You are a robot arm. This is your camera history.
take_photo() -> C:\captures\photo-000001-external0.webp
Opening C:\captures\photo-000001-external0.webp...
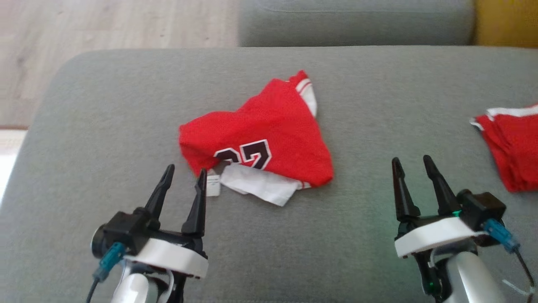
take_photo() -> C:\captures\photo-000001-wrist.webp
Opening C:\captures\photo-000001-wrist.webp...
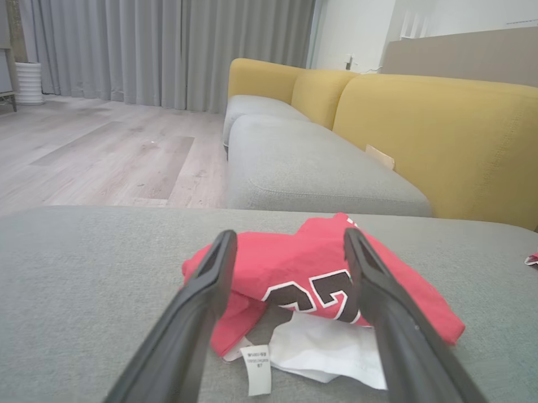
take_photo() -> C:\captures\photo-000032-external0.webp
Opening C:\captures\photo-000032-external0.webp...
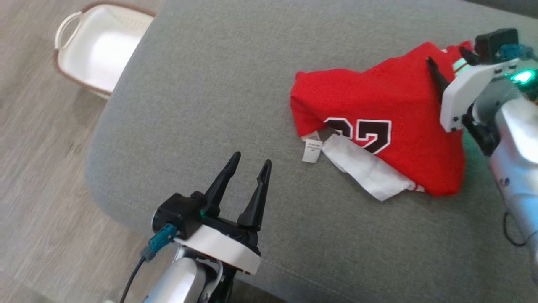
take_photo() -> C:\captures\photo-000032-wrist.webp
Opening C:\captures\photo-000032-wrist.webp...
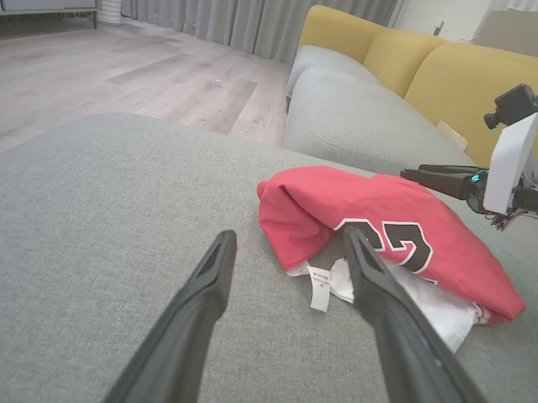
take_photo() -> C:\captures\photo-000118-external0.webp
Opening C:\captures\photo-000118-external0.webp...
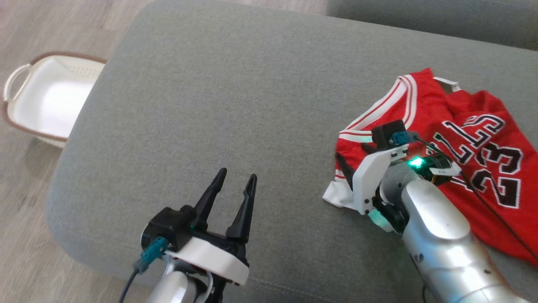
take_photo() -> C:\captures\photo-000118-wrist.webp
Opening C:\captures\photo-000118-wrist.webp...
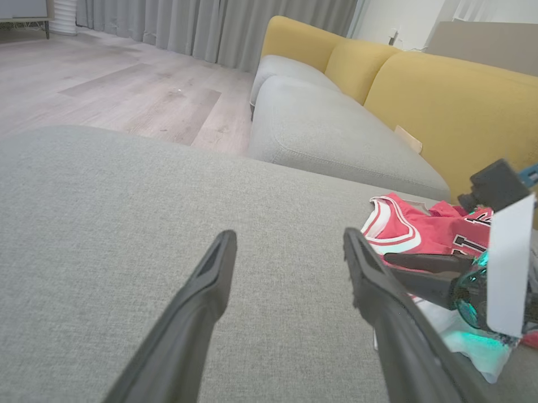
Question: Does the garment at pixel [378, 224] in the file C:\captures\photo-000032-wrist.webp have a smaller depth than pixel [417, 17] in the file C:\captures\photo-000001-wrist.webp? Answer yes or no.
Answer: Yes

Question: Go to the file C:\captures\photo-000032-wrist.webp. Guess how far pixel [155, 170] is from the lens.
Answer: Approximately 1.0 feet

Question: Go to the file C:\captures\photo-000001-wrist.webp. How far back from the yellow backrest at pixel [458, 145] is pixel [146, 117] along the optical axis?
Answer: Approximately 6.9 feet

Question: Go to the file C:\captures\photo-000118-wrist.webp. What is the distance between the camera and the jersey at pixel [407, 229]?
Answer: Approximately 1.1 feet

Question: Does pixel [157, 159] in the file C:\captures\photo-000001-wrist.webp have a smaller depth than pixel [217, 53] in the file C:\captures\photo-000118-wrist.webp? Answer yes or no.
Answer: Yes

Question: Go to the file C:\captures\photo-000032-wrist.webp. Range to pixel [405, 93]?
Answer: Approximately 5.2 feet

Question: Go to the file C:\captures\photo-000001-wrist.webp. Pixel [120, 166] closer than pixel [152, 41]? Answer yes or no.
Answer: Yes

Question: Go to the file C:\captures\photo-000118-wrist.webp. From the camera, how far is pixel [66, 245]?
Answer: Approximately 0.7 feet

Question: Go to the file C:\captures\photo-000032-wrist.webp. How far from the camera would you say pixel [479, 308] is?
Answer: Approximately 0.7 feet

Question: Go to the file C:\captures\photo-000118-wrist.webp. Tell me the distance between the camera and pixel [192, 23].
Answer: Approximately 10.7 feet

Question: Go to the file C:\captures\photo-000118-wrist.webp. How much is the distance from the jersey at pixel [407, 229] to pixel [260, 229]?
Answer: Approximately 0.6 feet

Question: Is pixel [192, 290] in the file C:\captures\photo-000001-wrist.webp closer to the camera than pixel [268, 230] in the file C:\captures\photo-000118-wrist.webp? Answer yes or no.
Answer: Yes

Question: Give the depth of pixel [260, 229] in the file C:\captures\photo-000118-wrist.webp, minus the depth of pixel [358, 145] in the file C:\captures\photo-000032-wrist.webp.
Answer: -1.2 feet

